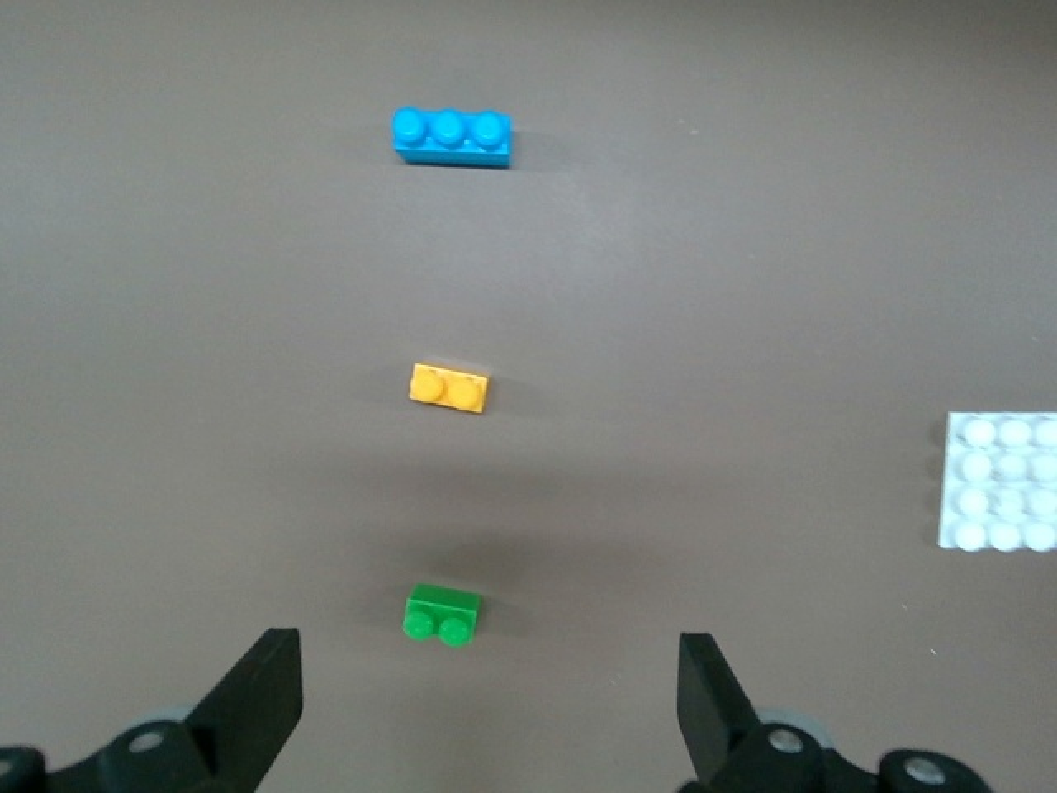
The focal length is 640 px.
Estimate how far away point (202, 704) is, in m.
0.131
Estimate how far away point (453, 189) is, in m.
0.561
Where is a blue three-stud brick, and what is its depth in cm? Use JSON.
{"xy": [451, 137], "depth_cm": 51.6}
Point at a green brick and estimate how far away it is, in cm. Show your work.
Pixel: (443, 615)
Opposite edges: (405, 609), (476, 622)
Size in the image = √((476 - 405)² + (622 - 609)²) = 72 px
Actual size ≈ 6.5 cm
Distance = focal length × actual size / size in the image = 640 × 6.5 / 72 = 57.8 cm
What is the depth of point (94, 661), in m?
0.620
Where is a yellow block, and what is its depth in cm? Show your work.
Pixel: (450, 387)
Opposite edges: (409, 381), (486, 395)
Size in the image = √((486 - 409)² + (395 - 381)²) = 78 px
Actual size ≈ 6.5 cm
Distance = focal length × actual size / size in the image = 640 × 6.5 / 78 = 53.3 cm
